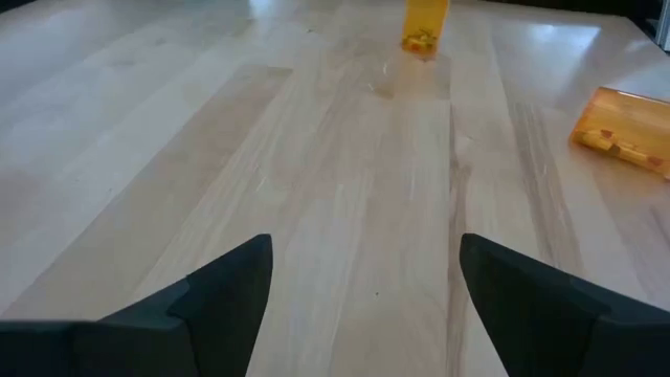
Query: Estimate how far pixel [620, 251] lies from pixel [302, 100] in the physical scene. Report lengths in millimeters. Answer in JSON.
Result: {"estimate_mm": 228}
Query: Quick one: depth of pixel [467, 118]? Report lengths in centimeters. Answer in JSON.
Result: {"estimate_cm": 26.2}
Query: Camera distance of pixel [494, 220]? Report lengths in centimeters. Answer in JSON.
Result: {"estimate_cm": 19.2}
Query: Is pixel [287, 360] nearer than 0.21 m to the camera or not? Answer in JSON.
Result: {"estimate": true}
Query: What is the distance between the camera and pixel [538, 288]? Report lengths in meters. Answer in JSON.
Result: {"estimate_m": 0.071}
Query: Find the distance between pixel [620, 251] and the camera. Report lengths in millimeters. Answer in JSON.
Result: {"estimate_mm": 180}
